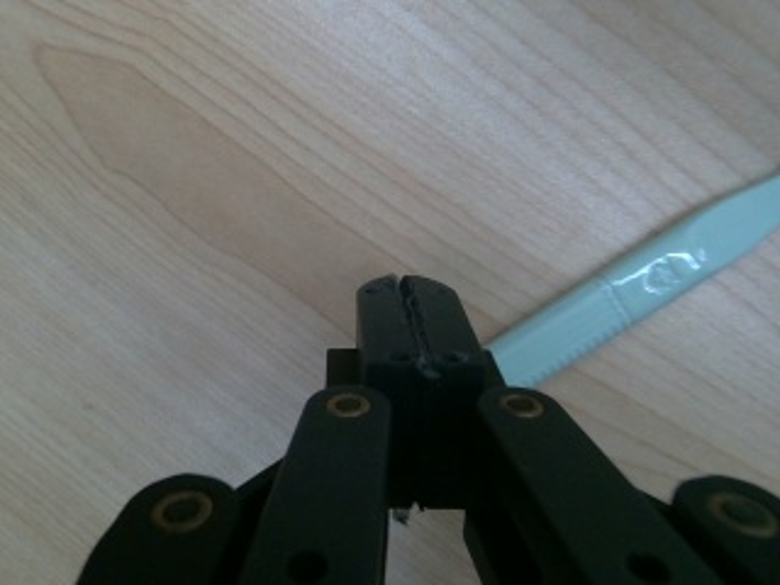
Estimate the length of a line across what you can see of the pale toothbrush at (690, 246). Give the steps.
True size ≈ 1.2 cm
Opposite edges: (677, 224), (709, 276)
Size in the image = √((709 - 677)² + (276 - 224)²) = 61 px
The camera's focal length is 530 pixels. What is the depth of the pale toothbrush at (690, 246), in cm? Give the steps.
Distance = focal length · true size / size in the image = 530 · 1.2 / 61 = 10.4 cm
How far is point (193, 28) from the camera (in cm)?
11.6
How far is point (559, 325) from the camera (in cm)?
10.9
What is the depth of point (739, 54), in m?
0.10
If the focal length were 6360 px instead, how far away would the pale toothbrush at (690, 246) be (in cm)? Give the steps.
Distance = focal length · true size / size in the image = 6360 · 1.2 / 61 = 125.1 cm
